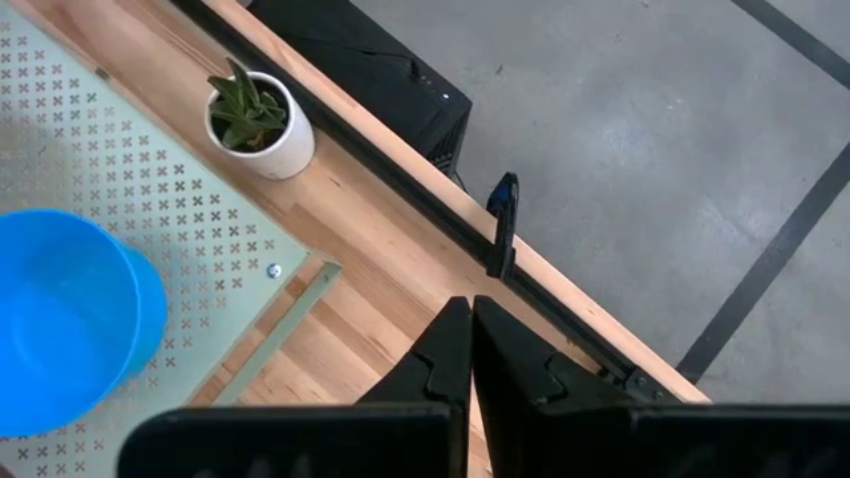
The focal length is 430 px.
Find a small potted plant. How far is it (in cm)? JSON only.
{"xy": [255, 120], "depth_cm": 35.1}
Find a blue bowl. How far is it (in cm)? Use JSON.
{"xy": [84, 312], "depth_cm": 27.2}
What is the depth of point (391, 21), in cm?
132.1
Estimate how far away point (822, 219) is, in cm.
126.4
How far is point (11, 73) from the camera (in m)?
0.294
